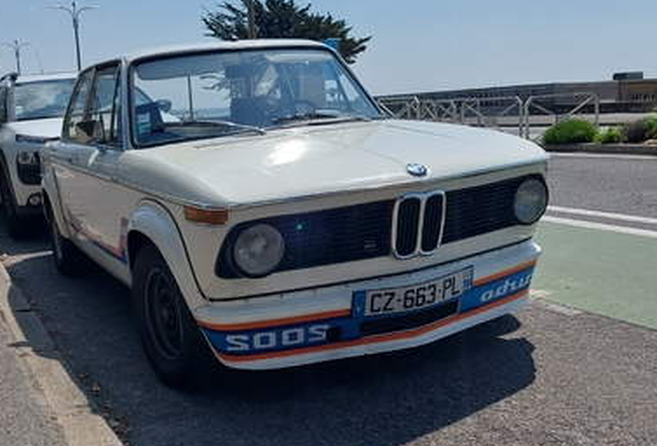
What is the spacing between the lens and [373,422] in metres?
3.69

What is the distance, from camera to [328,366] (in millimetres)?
4416

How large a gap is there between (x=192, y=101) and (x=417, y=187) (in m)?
1.72

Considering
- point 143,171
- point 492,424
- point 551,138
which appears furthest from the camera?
point 551,138

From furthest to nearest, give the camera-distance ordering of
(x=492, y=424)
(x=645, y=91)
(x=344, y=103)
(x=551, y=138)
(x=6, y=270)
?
(x=645, y=91) → (x=551, y=138) → (x=6, y=270) → (x=344, y=103) → (x=492, y=424)

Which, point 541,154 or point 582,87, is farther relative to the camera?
point 582,87

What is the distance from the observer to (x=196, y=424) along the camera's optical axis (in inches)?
149

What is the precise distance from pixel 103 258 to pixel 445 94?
127 ft

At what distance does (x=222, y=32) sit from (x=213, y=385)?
42188 millimetres

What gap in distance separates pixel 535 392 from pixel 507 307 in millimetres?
521

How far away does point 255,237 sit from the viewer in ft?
11.7

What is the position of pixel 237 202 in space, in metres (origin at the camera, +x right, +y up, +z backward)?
(-0.37, 0.08, -3.48)

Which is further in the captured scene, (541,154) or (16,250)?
(16,250)

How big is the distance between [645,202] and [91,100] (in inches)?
236

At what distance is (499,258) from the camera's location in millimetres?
4236

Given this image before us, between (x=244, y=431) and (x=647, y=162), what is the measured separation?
1082 cm

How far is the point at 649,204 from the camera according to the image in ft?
29.7

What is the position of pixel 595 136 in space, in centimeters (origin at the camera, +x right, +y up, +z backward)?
(498, 162, -1643)

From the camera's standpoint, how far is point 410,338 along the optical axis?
152 inches

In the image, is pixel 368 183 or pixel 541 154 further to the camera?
pixel 541 154

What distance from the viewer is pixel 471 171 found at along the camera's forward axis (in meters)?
3.99

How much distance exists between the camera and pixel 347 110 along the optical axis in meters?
5.18

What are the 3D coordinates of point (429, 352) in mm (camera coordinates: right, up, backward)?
(518, -666, -4519)
